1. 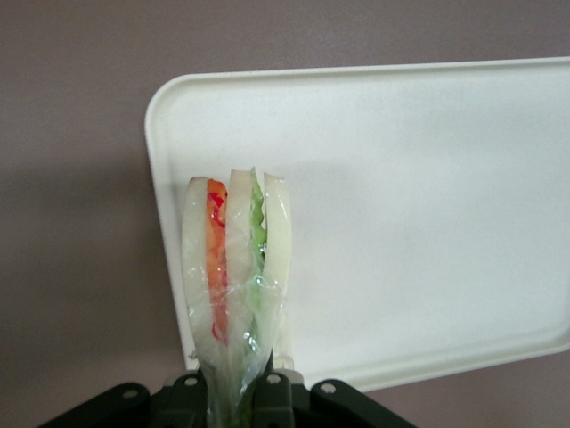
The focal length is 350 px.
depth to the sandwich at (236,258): 140 mm.
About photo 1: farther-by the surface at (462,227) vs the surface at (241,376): 171 mm.
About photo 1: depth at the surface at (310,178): 261 mm.
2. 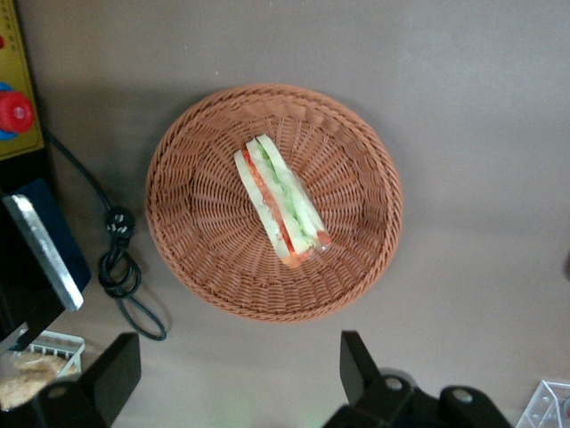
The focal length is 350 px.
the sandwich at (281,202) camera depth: 343 mm.
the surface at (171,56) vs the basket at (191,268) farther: The basket at (191,268).
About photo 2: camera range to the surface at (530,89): 369 mm.
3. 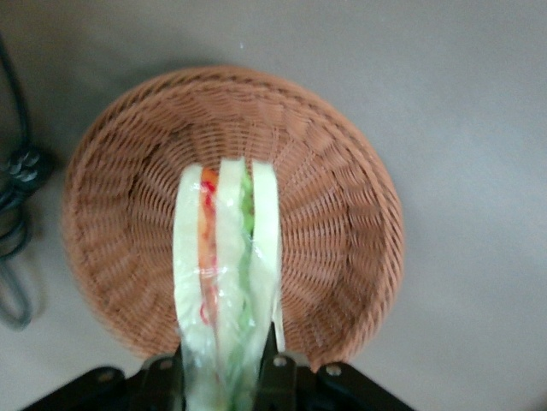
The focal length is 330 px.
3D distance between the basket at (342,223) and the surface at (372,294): 68 mm.
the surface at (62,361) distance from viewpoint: 414 mm.
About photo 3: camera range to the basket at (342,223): 305 mm.
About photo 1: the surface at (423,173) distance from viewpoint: 276 mm.
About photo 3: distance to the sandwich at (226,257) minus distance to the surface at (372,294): -151 mm.
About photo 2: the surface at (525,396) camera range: 544 mm.
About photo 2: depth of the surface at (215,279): 458 mm.
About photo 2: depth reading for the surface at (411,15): 351 mm.
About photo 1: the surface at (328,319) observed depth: 293 mm.
